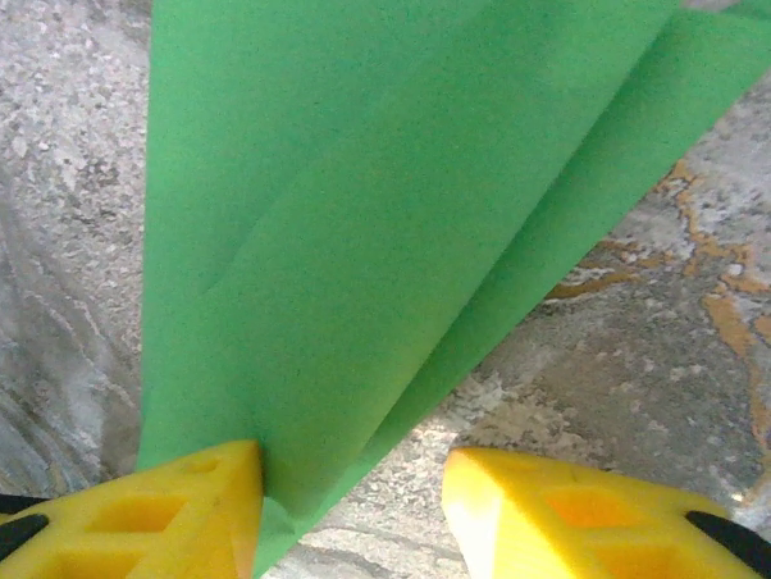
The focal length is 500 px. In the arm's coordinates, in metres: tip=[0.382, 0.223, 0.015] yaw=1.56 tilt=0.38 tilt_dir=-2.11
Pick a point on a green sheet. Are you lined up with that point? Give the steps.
Green sheet: at (388, 156)
Spot straight below the gripper: (369, 460)
Offset right in the picture ≈ 0.006 m
Offset up in the picture ≈ 0.056 m
Picture right, in the arm's axes = (cos(yaw), sin(yaw)) = (cos(1.56), sin(1.56)) = (0.011, 1.000)
Picture up, in the arm's axes = (-sin(yaw), cos(yaw)) = (-1.000, 0.011)
Move = offset right × picture right + offset up × picture up = 0.006 × (0.011, 1.000) + 0.056 × (-1.000, 0.011) = (-0.056, 0.007) m
Goal = tip + move = (0.382, 0.223) + (-0.056, 0.007) = (0.326, 0.230) m
Length of the move = √((-0.056)² + 0.007²) = 0.056 m
Lined up (within 0.02 m)? 0.056 ≥ 0.02, so no
